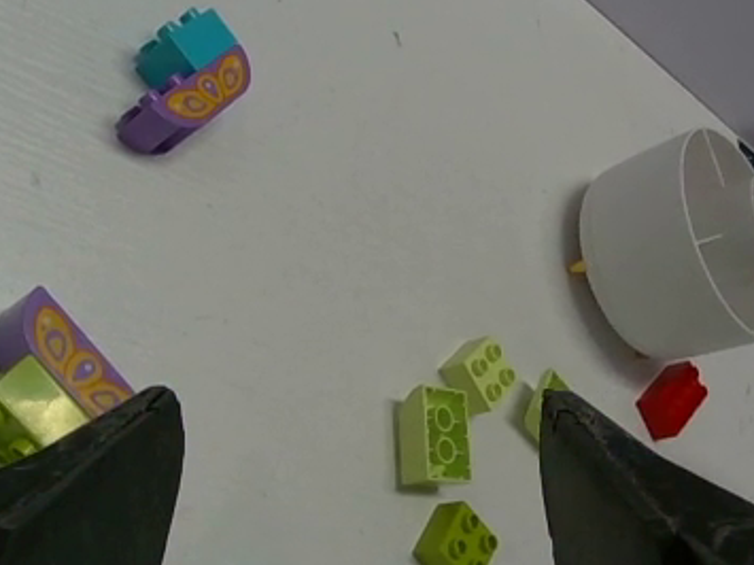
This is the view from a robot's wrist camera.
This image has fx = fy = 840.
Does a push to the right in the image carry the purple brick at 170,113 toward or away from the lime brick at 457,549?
toward

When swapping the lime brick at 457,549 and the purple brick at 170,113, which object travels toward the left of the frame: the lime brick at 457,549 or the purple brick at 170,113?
the lime brick

